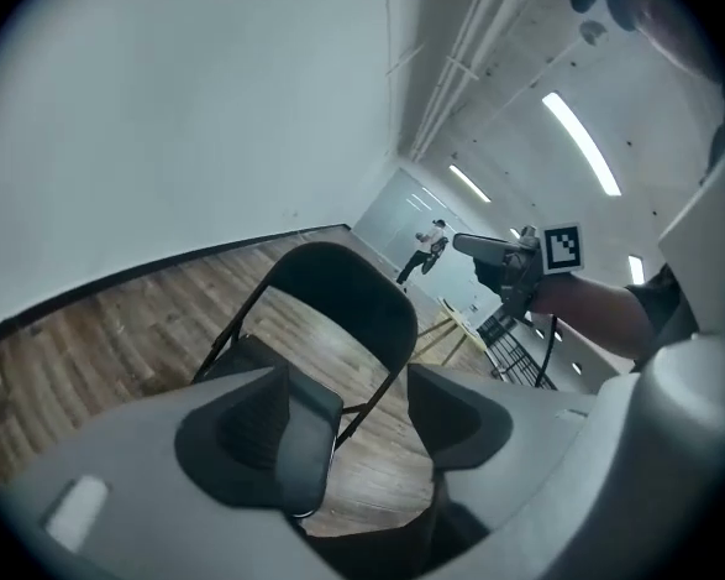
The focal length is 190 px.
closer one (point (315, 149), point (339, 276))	Point (339, 276).
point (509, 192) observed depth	3.55 meters.
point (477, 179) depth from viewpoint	3.95 meters.
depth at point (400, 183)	4.52 meters.
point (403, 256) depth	5.11 meters.
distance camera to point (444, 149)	3.84 meters.
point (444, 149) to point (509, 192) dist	1.95 meters.
